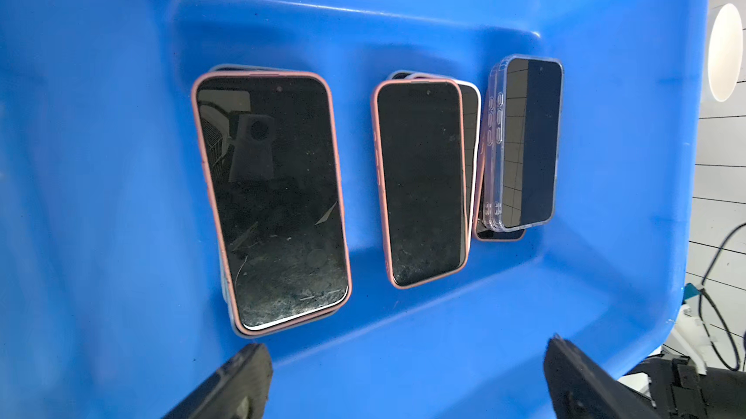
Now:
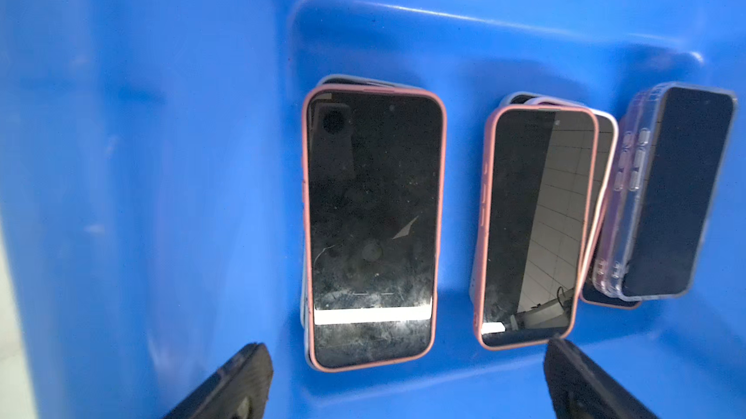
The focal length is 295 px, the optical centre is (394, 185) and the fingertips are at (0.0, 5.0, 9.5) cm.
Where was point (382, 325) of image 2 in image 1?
[301, 283]
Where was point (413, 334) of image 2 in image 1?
[332, 287]
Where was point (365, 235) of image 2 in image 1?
[272, 204]
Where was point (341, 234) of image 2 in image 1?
[248, 205]
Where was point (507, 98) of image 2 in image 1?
[389, 77]
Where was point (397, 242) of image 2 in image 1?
[304, 208]
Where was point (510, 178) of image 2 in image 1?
[397, 142]
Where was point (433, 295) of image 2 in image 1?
[344, 249]
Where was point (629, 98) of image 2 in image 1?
[489, 70]
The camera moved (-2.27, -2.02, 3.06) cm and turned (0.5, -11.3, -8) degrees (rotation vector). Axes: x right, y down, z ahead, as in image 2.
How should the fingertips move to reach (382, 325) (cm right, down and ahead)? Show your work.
In image 1: (301, 283)
Lens distortion: small
With the camera's turn undone = (301, 283) rotated by (-0.5, 11.3, 8) degrees = (349, 272)
Shift in y = 272 − 325 = -53 px
Pixels from centre = 272 − 185 = 87 px
Depth = (focal length × move down − pixels from centre × move ahead) ÷ shift = (295 × (-2.02) − 87 × 3.06) ÷ (-53) = (-595.9 − 266.22) ÷ (-53) = -862.12 ÷ (-53) = 16.3 cm
Right of the camera ≈ -0.7 cm
Down from the camera ≈ 7.3 cm
Offset = (right, down, depth) − fingertips = (-0.7, 7.3, 16.3) − (0.0, 5.0, 9.5) = (-0.7, 2.3, 6.8) cm
Would the fingertips close on that exact spot? no
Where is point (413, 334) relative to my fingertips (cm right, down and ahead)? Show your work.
In image 1: (332, 287)
Lens distortion: small
With the camera's turn undone = (332, 287) rotated by (-0.5, 11.3, 8) degrees = (377, 282)
Shift in y = 282 − 334 = -52 px
Pixels from centre = 282 − 185 = 97 px
Depth = (focal length × move down − pixels from centre × move ahead) ÷ shift = (295 × (-2.02) − 97 × 3.06) ÷ (-52) = (-595.9 − 296.82) ÷ (-52) = -892.72 ÷ (-52) = 17.2 cm
Right of the camera ≈ 1.1 cm
Down from the camera ≈ 8.2 cm
Offset = (right, down, depth) − fingertips = (1.1, 8.2, 17.2) − (0.0, 5.0, 9.5) = (1.1, 3.2, 7.7) cm
Would the fingertips close on that exact spot? no
